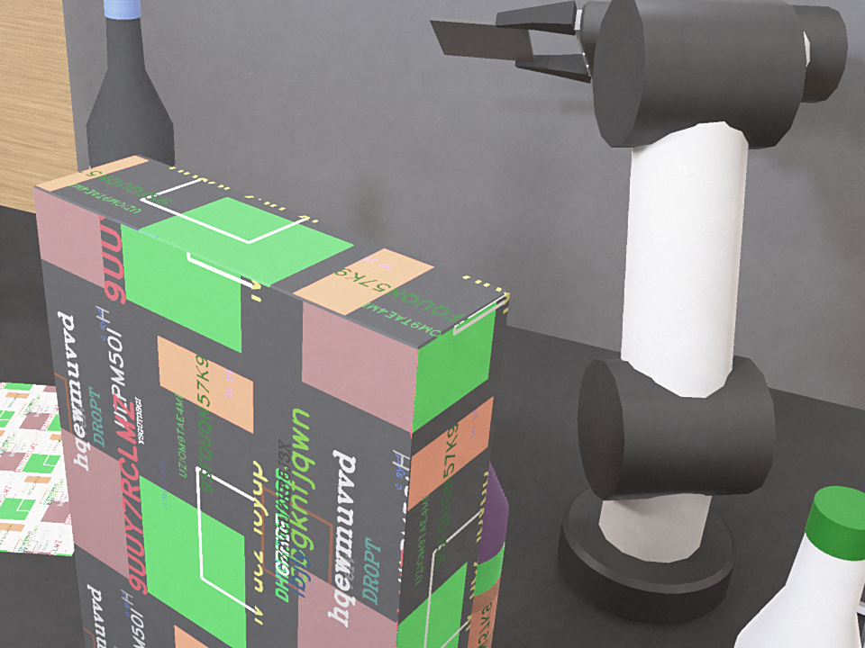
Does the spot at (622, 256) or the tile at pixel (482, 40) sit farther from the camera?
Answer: spot at (622, 256)
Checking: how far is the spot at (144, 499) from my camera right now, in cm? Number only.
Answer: 50
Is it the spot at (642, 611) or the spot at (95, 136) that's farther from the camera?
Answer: spot at (95, 136)
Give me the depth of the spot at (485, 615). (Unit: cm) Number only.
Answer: 61
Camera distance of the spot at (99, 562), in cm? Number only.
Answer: 55
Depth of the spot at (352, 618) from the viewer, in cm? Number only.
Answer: 44
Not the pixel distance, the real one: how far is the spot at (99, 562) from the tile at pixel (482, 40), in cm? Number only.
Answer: 74
